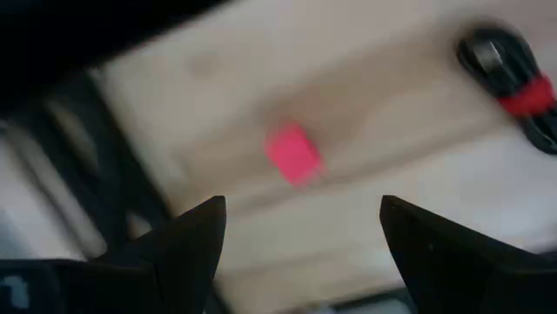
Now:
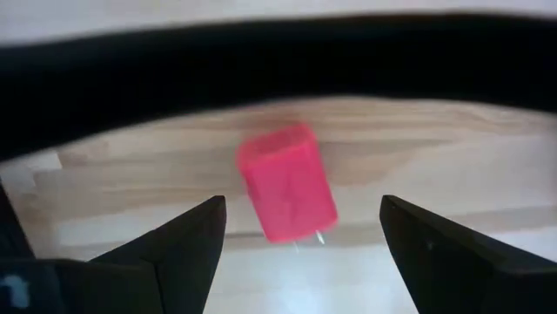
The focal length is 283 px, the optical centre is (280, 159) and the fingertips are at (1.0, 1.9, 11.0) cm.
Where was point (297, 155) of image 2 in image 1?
[294, 142]
